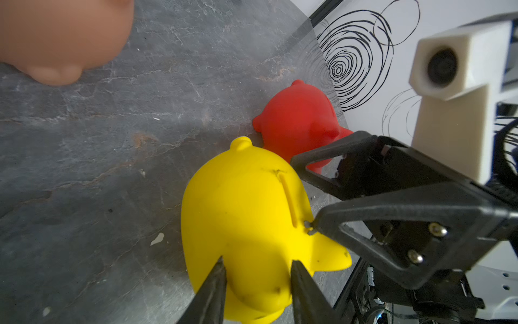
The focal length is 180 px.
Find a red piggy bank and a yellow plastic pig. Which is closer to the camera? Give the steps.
Red piggy bank: at (297, 126), depth ≈ 21.3 cm
Yellow plastic pig: at (247, 209), depth ≈ 10.4 cm
Depths: 10.4 < 21.3
Answer: yellow plastic pig
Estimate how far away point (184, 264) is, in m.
0.160
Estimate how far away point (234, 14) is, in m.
0.328
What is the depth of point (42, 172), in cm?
11.8
